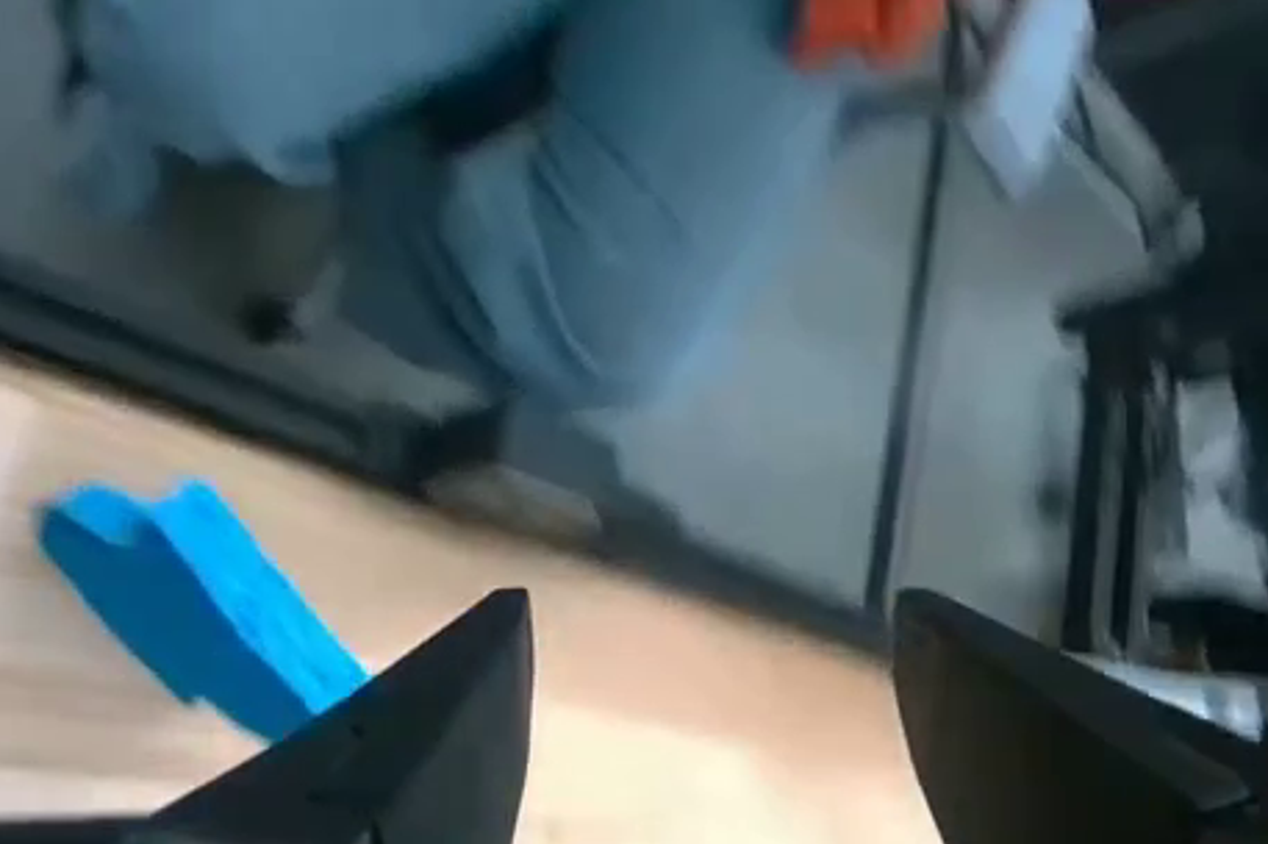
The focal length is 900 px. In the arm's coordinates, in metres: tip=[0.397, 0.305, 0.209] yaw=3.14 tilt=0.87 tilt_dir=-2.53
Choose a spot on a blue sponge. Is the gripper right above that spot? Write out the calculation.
Blue sponge: pixel (167, 570)
Spot straight below the gripper: (334, 610)
Error right in the picture ~ -0.027 m
Error up in the picture ~ 0.008 m
Picture right, in the arm's axes = (cos(yaw), sin(yaw)) = (cos(3.14), sin(3.14)) = (-1.000, 0.002)
Picture up, in the arm's axes = (-sin(yaw), cos(yaw)) = (-0.002, -1.000)
Move = error right * picture right + error up * picture up = -0.027 * (-1.000, 0.002) + 0.008 * (-0.002, -1.000) = (0.027, -0.008) m
Goal = tip + move = (0.397, 0.305) + (0.027, -0.008) = (0.424, 0.297) m
Distance to move = sqrt(0.027**2 + (-0.008)**2) = 0.028 m
Lined up (within 0.02 m)? 0.028 >= 0.02, so no
